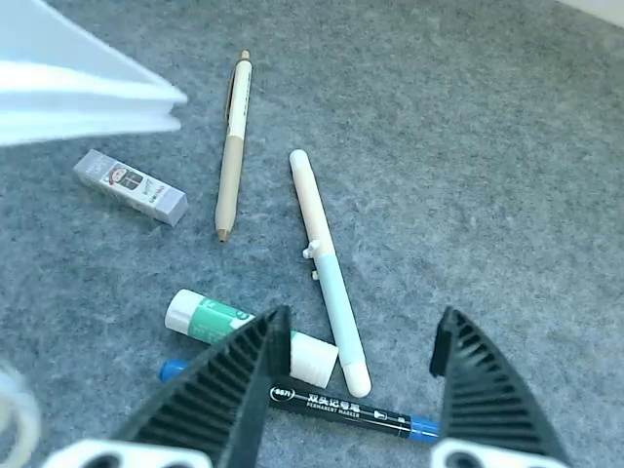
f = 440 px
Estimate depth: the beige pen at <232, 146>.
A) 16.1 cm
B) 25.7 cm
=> B
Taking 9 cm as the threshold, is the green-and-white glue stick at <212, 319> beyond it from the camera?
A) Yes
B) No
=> A
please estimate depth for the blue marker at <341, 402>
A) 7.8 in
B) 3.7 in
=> A
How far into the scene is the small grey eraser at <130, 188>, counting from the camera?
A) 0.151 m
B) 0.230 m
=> B
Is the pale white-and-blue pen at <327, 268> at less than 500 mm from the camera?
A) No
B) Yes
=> B
